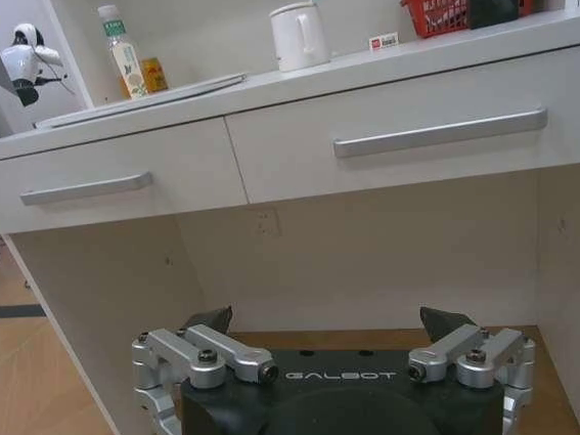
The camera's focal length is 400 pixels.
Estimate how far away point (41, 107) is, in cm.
399.9
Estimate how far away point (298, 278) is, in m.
1.17
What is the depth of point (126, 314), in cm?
93.8
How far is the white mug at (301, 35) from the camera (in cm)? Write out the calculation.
Physical size: about 8.1 cm
Edges: (274, 42), (322, 30)
Size in pixels = sqrt((322 - 274)^2 + (42 - 30)^2) = 49 px
Depth = focal length * physical size / size in pixels = 400 * 8.1 / 49 = 66.1 cm
